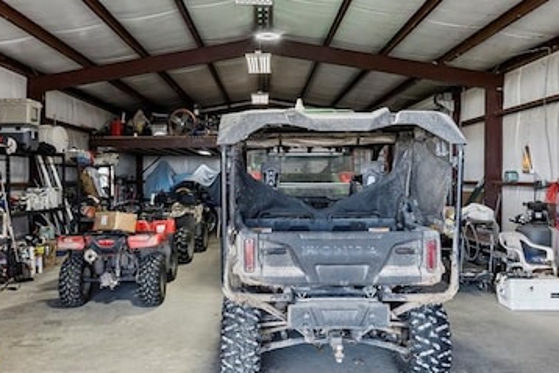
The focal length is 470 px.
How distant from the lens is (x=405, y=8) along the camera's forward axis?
6.49 m

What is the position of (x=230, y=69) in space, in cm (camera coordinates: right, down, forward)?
(-117, -275, 1093)

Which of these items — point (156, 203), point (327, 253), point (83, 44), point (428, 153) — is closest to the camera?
point (327, 253)

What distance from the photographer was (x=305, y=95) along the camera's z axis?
46.0ft

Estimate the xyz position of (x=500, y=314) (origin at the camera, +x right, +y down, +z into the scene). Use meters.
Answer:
(2.41, 1.40, 5.28)

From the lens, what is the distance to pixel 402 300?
3.20m

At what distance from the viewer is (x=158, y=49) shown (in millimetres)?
8359

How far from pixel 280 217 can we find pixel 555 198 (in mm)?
4426

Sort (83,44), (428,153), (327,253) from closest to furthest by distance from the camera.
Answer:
(327,253) < (428,153) < (83,44)

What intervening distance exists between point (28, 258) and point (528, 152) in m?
8.04

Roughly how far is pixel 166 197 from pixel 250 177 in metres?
5.82

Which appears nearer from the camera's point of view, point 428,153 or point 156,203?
point 428,153

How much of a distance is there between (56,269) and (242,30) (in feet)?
16.7

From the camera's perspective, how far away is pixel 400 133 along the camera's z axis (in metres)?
4.34

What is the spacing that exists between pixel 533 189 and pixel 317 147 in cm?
483

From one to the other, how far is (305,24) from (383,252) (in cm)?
544

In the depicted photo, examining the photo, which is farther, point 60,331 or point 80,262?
point 80,262

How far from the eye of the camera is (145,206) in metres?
7.85

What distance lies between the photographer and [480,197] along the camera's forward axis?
943 cm

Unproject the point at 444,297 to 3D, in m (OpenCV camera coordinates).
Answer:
(1.10, 0.74, 3.22)

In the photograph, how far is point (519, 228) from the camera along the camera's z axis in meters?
6.35

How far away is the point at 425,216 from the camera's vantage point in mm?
4346

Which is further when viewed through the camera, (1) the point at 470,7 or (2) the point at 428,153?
(1) the point at 470,7
